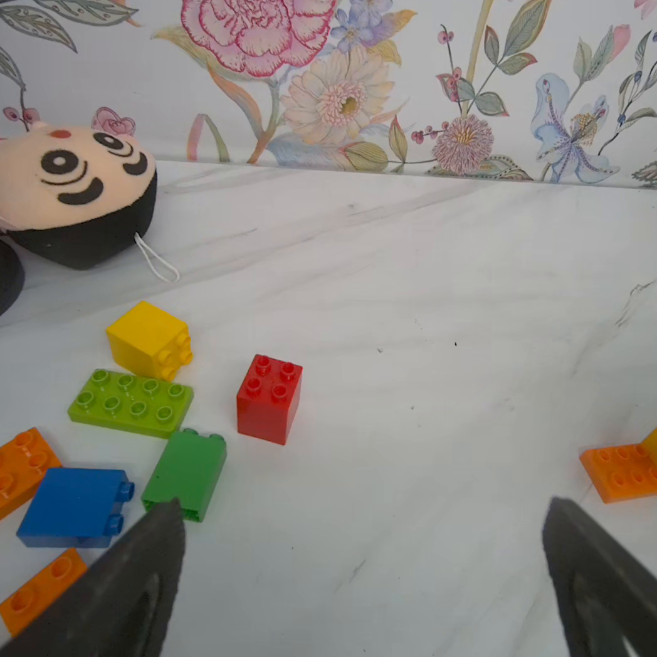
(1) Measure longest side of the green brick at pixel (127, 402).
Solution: 64 mm
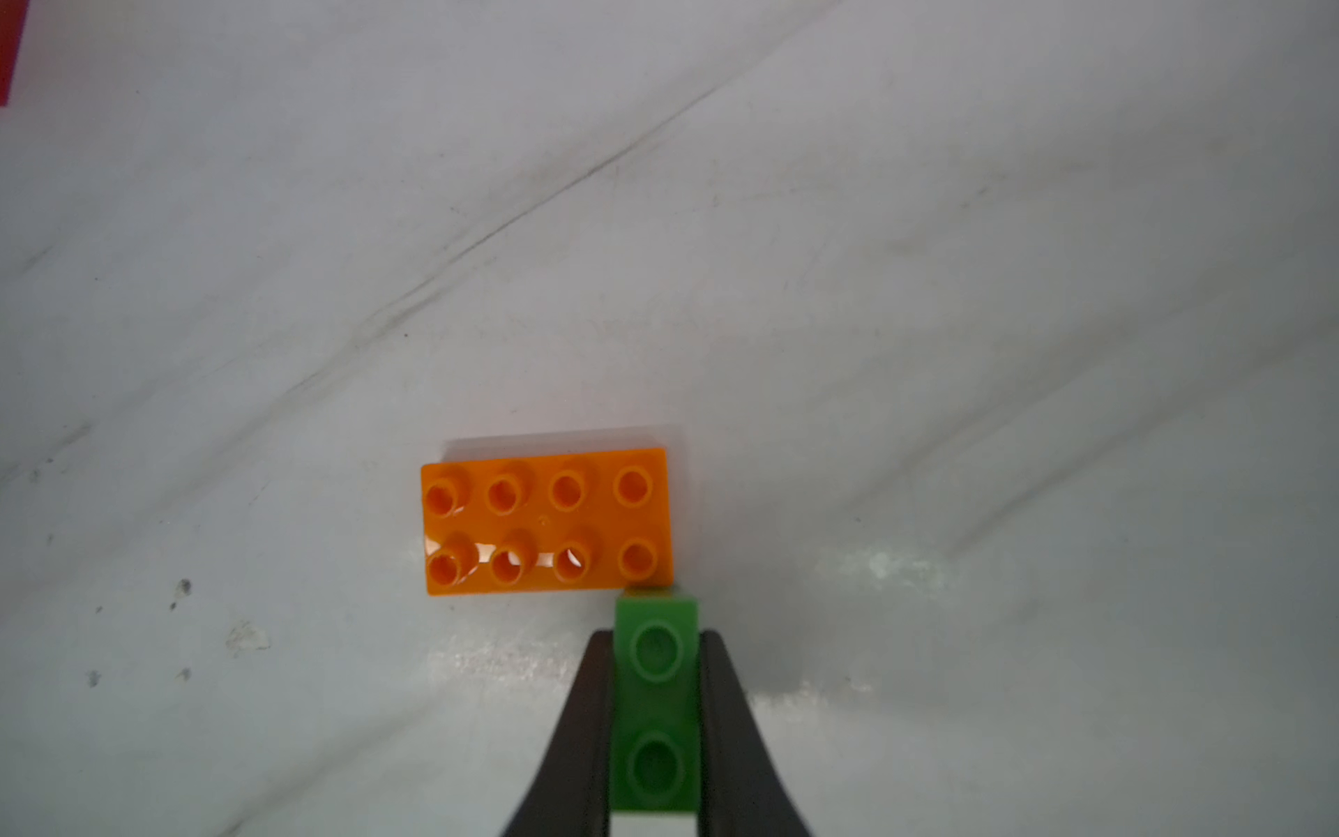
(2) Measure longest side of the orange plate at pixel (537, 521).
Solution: 60 mm
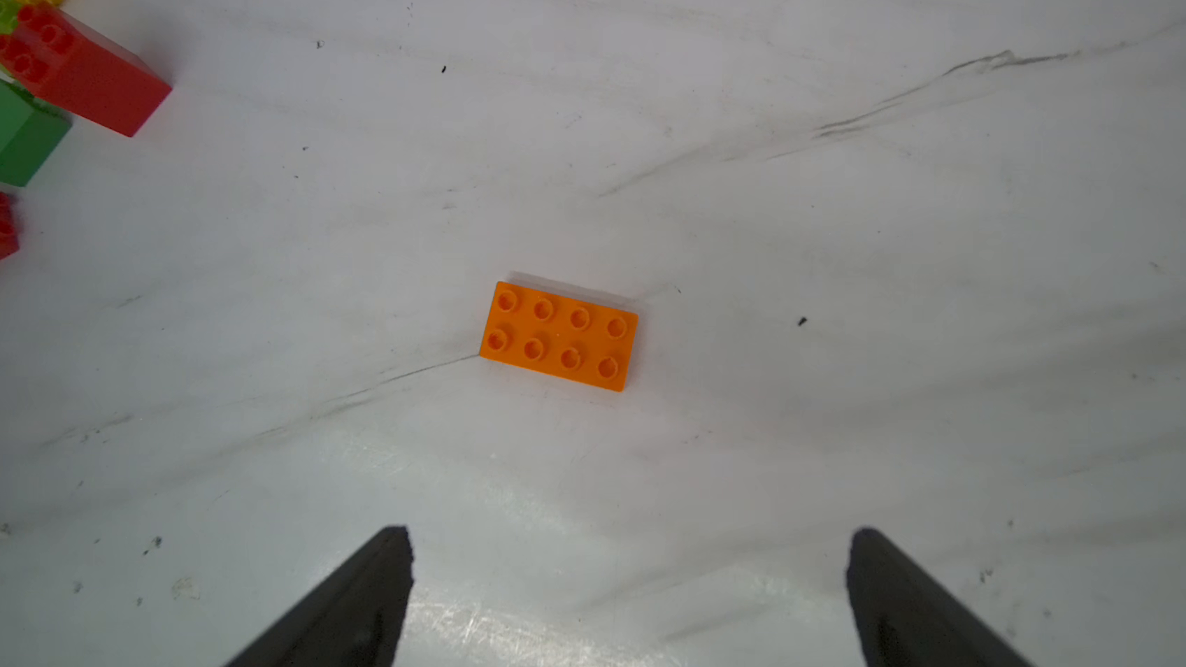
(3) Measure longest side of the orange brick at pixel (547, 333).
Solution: 63 mm
